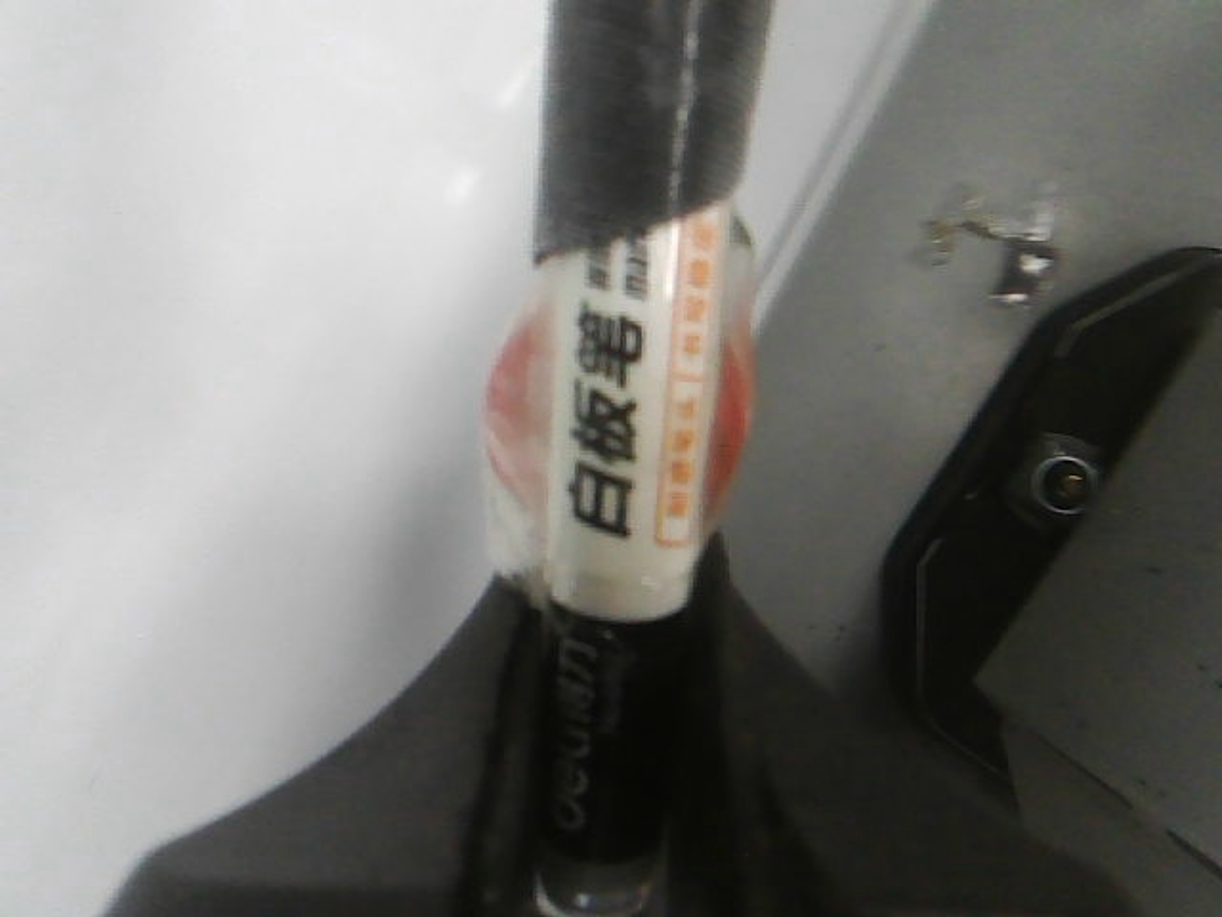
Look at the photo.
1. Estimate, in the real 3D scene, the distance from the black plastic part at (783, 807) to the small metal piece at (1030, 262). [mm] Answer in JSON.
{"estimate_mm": 1027}
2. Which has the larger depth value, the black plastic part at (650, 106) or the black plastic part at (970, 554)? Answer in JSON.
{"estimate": "black plastic part at (970, 554)"}
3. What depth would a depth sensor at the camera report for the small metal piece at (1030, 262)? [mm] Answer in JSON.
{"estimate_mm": 985}
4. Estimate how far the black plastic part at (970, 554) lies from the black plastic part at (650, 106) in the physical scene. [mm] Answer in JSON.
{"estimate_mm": 882}
